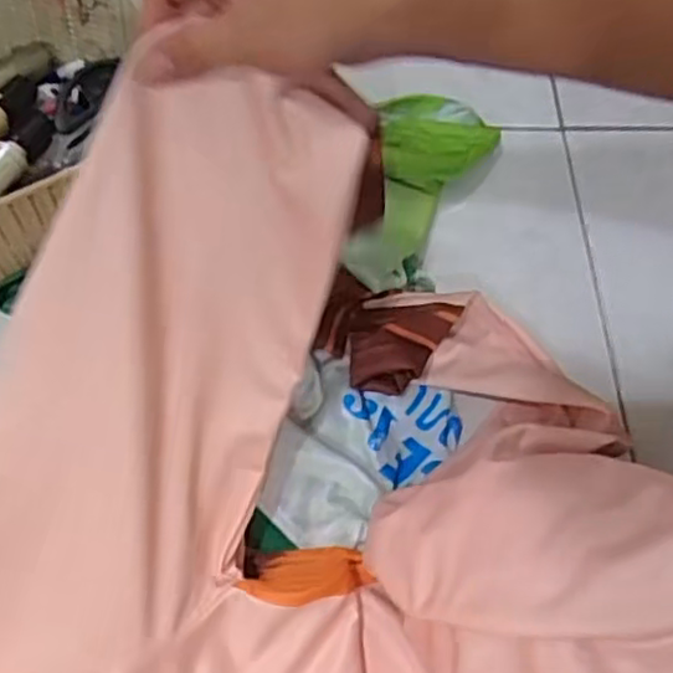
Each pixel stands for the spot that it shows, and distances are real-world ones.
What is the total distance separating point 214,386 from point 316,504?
0.394ft

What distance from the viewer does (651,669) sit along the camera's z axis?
383mm

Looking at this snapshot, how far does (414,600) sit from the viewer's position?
44.3cm

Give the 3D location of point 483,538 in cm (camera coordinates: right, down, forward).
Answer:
(7.9, 10.9, 42.4)

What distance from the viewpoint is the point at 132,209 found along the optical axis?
44.4 cm

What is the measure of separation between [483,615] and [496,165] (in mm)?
399

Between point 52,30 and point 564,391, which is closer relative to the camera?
point 564,391

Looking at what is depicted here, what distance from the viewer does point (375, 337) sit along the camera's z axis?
0.546 m

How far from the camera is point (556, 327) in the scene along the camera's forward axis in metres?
0.622

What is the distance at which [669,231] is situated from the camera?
2.216 ft

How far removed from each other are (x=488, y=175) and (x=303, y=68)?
0.301m

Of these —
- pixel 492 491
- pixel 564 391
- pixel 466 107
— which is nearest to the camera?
pixel 492 491

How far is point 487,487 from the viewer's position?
44.4 centimetres

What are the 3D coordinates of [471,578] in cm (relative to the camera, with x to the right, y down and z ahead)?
(7.1, 12.8, 41.7)

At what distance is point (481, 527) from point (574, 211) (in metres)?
0.344

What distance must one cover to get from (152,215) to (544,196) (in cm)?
36.5

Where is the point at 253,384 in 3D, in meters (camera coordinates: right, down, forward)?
(-0.048, 0.029, 0.464)

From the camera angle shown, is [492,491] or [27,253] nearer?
[492,491]

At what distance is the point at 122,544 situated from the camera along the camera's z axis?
45.5 centimetres

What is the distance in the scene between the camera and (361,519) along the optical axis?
52.5cm

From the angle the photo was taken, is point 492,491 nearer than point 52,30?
Yes

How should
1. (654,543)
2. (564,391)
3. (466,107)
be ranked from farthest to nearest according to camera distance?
1. (466,107)
2. (564,391)
3. (654,543)

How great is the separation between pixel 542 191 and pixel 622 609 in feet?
1.271
